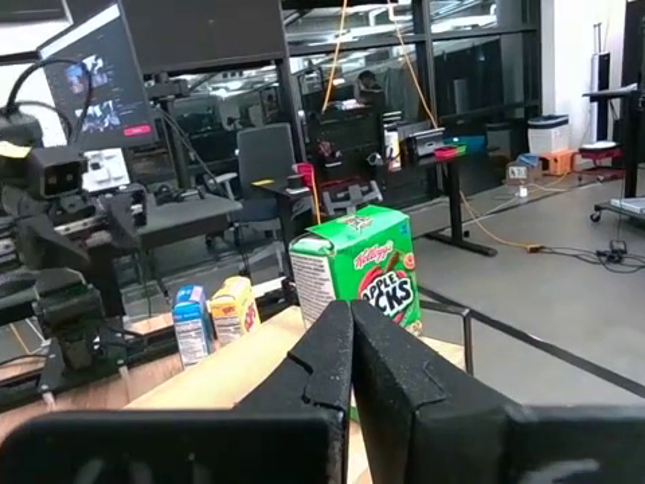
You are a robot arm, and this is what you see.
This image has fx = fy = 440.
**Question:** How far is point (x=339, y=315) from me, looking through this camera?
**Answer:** about 94 mm

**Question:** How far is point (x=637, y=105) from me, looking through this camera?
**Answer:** about 2917 mm

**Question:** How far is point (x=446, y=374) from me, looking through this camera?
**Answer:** about 68 mm

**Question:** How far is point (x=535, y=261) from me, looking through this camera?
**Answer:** about 2939 mm

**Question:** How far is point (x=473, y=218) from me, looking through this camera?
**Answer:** about 4025 mm

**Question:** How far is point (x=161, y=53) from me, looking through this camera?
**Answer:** about 3277 mm

